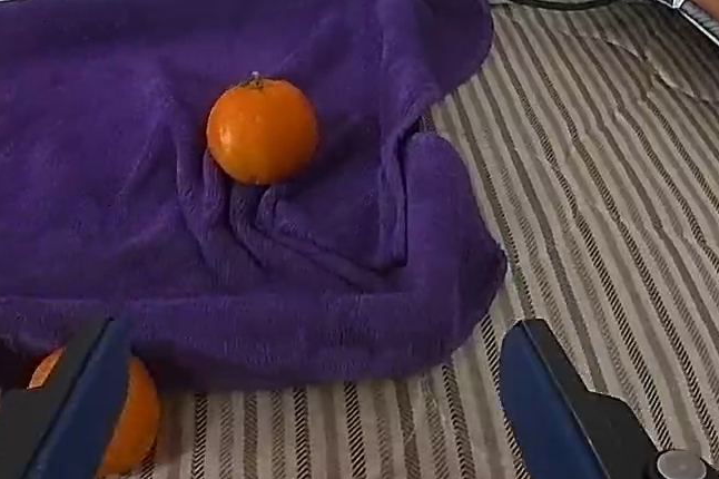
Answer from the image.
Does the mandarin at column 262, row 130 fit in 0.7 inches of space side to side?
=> no
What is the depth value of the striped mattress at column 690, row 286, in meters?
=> ~0.220 meters
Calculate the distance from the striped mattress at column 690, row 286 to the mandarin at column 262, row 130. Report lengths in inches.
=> ~6.7 inches
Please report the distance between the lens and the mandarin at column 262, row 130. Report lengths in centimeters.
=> ~25.2 centimeters
